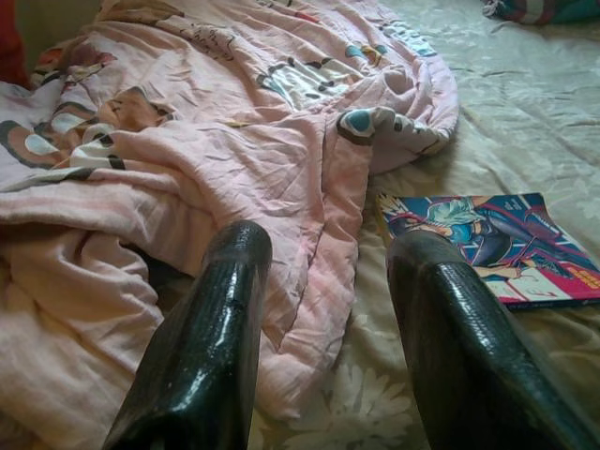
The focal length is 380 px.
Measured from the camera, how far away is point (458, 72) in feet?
2.495

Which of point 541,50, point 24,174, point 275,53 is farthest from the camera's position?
point 541,50

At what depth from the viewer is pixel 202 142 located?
0.348 meters

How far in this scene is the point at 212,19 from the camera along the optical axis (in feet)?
2.543

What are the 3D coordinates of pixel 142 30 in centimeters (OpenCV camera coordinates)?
(-28.7, -35.8, 69.0)

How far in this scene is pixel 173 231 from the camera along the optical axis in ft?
0.995

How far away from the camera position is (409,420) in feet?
1.027

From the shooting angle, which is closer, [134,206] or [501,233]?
[134,206]

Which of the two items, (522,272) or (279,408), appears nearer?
(279,408)

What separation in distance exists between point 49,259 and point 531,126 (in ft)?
2.303

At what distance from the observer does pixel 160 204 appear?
0.295 m

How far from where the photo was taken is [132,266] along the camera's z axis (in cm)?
26.7

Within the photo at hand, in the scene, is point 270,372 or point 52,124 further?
point 52,124

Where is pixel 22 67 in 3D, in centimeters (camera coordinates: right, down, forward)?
(-47.9, -27.3, 65.0)

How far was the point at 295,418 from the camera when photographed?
26.6cm

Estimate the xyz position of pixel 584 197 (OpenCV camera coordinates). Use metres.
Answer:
(0.381, -0.037, 0.495)

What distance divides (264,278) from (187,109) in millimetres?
473

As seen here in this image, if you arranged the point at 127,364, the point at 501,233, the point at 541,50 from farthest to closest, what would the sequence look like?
the point at 541,50 > the point at 501,233 > the point at 127,364

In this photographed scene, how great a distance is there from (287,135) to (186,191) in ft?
0.476

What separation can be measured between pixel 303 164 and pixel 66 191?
0.218m

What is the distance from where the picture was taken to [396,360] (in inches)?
12.50

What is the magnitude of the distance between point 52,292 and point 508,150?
595mm

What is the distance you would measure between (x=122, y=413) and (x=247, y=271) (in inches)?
1.26
